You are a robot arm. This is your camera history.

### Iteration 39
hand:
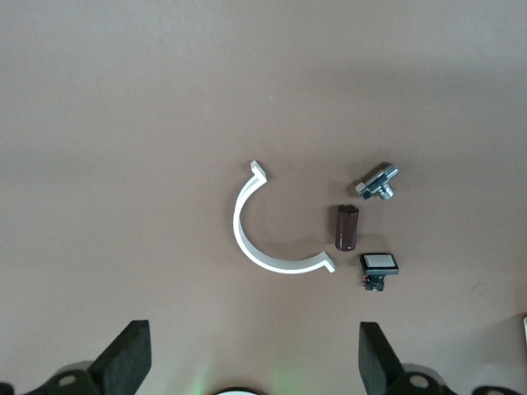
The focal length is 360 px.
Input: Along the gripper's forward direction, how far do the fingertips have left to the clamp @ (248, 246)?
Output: 34.6 cm.

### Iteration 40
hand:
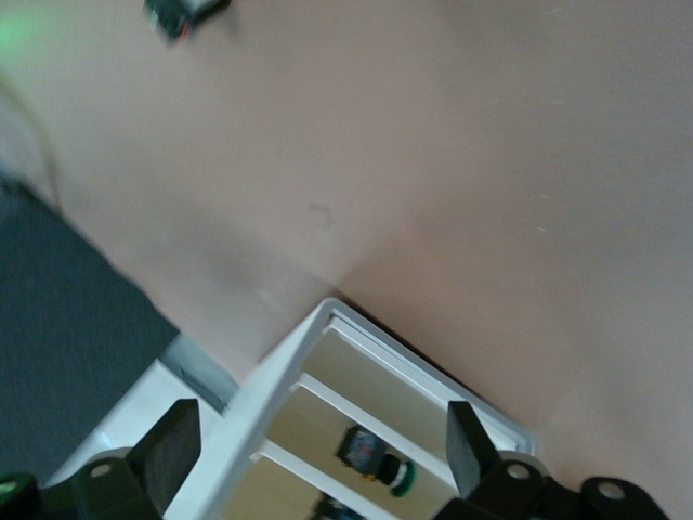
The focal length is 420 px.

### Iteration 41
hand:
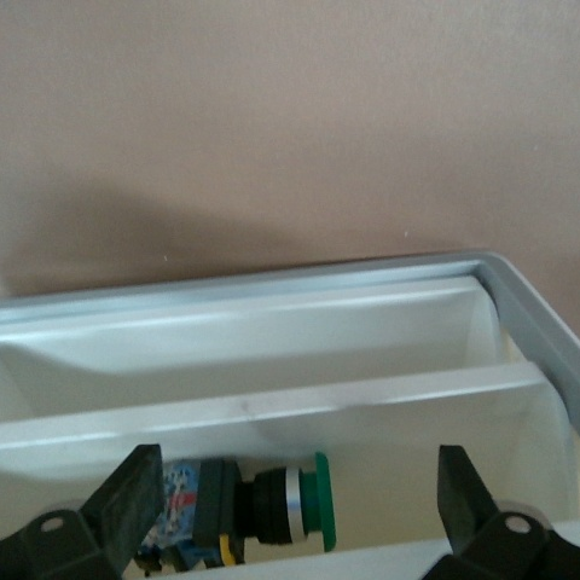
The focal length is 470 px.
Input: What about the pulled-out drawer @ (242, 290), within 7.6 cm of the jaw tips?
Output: No.
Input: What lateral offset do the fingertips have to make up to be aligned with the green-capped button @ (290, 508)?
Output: 0.5 cm to the left.

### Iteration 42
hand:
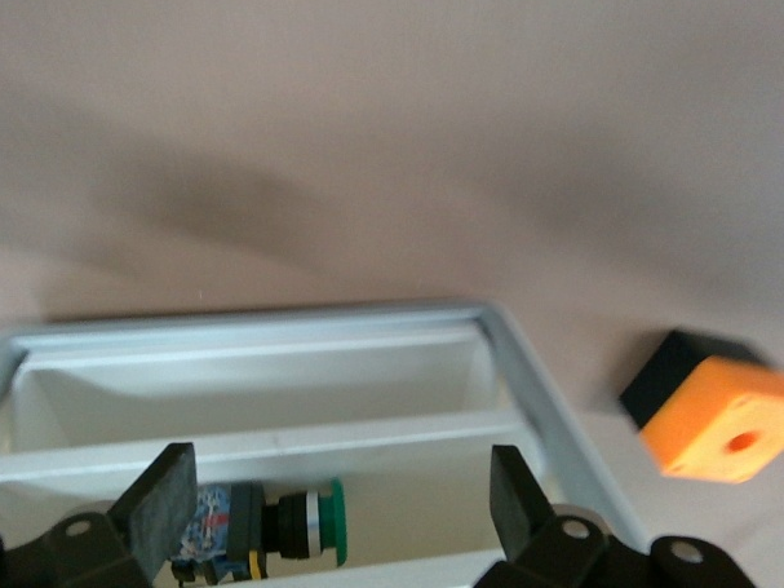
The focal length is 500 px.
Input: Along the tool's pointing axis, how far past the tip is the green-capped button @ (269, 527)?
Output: 5.6 cm.
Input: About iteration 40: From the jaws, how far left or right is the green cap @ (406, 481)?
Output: 6.7 cm to the right.
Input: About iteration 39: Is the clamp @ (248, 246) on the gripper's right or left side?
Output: Left.
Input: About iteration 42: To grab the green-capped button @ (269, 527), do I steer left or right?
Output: Left.
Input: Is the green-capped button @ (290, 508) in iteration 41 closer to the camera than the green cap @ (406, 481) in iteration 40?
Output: Yes.
